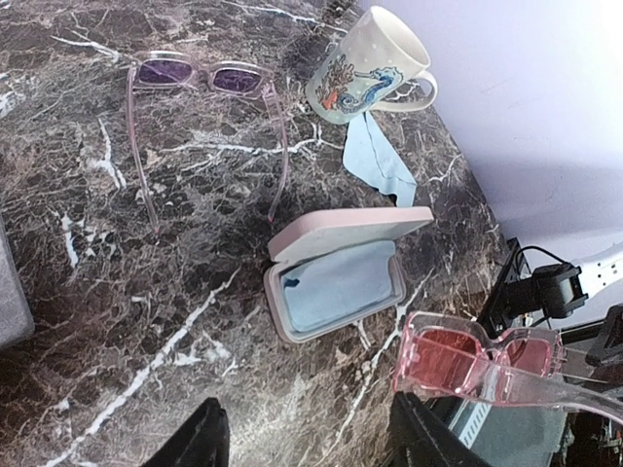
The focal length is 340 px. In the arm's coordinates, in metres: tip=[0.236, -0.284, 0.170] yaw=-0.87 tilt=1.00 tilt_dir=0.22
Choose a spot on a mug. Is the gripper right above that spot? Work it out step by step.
Mug: pixel (374, 63)
Where the gripper would land: (180, 388)
Offset right in the image ≈ 0.120 m
Offset up in the image ≈ 0.302 m
Image right, in the arm's axes = (cos(yaw), sin(yaw)) = (cos(-0.87), sin(-0.87)) = (0.645, -0.764)
Image up, in the arm's axes = (-sin(yaw), cos(yaw)) = (0.764, 0.645)
Move = offset right * image right + offset up * image up = 0.120 * (0.645, -0.764) + 0.302 * (0.764, 0.645) = (0.308, 0.103) m
Target = tip + move = (0.236, -0.284) + (0.308, 0.103) = (0.544, -0.181) m
Length of the move = sqrt(0.308^2 + 0.103^2) = 0.325 m
Lined up (within 0.02 m)? 0.325 >= 0.02, so no
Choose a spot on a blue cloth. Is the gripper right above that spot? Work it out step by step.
Blue cloth: pixel (380, 161)
Where the gripper would land: (180, 388)
Offset right in the image ≈ 0.224 m
Offset up in the image ≈ 0.279 m
Image right, in the arm's axes = (cos(yaw), sin(yaw)) = (cos(-0.87), sin(-0.87)) = (0.645, -0.764)
Image up, in the arm's axes = (-sin(yaw), cos(yaw)) = (0.764, 0.645)
Move = offset right * image right + offset up * image up = 0.224 * (0.645, -0.764) + 0.279 * (0.764, 0.645) = (0.358, 0.009) m
Target = tip + move = (0.236, -0.284) + (0.358, 0.009) = (0.594, -0.275) m
Length of the move = sqrt(0.358^2 + 0.009^2) = 0.358 m
Lined up (within 0.02 m)? 0.358 >= 0.02, so no
